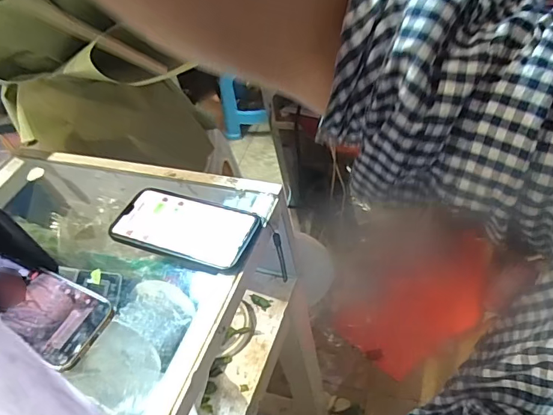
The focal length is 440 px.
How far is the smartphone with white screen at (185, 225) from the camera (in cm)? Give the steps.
Endpoints: (119, 213), (249, 247)
Physical size ≈ 14.5 cm
Size in the image = √((249 - 119)² + (247 - 213)²) = 134 px
Distance from the camera = focal length · physical size / size in the image = 440 · 14.5 / 134 = 47.6 cm
